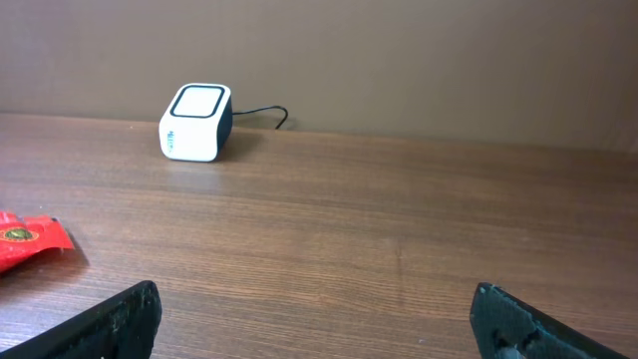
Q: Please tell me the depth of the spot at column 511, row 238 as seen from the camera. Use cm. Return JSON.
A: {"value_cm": 36.8}
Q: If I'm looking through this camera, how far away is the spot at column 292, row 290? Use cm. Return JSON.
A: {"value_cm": 29.6}
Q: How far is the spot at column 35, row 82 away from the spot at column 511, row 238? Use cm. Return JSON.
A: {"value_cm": 85.9}
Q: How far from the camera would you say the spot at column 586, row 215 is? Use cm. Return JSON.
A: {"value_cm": 41.1}
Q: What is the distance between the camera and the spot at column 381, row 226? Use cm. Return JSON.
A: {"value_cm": 37.9}
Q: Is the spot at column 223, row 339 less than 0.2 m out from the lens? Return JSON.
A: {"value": false}
